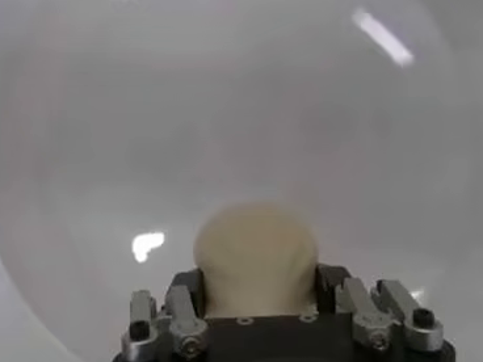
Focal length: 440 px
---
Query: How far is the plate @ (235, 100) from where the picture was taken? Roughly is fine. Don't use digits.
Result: eleven inches
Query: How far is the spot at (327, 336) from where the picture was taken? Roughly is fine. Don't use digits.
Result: six inches
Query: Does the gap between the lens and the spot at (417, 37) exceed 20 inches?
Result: no
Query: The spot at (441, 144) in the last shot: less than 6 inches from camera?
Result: no
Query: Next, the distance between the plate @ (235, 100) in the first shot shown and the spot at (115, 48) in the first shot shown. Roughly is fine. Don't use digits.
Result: three inches
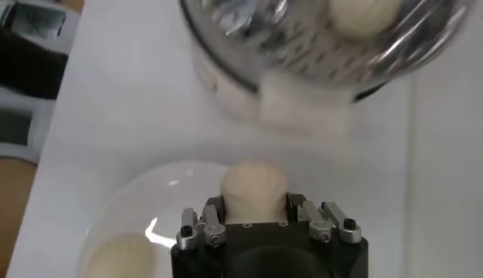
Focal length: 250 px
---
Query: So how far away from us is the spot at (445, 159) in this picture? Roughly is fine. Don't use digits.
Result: seventeen inches
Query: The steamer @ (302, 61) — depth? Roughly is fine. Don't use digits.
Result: eleven inches
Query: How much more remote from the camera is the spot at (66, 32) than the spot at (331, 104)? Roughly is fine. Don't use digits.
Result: twenty-seven inches
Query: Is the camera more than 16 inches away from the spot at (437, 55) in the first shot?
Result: no
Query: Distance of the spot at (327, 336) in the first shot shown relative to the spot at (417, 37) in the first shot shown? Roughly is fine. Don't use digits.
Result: nine inches
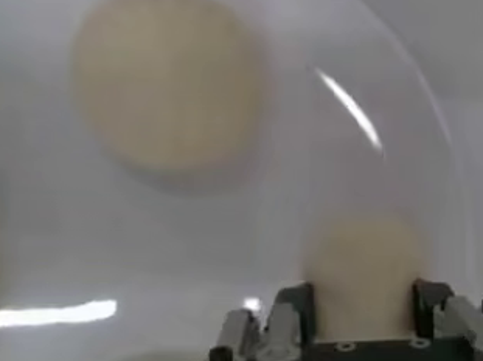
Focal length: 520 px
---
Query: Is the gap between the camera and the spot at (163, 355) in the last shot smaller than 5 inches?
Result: no
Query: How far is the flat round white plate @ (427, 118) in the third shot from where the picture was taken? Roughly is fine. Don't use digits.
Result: ten inches
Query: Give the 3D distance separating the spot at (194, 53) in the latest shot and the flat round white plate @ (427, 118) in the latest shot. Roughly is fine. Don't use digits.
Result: five inches
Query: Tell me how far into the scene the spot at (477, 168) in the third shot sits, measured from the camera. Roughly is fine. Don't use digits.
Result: eleven inches
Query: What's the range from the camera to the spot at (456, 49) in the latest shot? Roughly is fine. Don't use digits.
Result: eleven inches
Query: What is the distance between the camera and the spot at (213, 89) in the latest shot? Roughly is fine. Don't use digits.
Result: ten inches
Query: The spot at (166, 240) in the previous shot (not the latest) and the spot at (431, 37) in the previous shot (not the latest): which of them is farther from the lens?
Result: the spot at (166, 240) in the previous shot (not the latest)
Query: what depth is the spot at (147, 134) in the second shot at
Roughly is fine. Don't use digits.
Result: fifteen inches
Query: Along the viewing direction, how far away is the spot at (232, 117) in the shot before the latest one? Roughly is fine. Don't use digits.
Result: sixteen inches
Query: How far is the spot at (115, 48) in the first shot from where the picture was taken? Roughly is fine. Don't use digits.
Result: eleven inches
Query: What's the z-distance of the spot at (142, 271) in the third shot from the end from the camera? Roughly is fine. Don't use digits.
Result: eleven inches
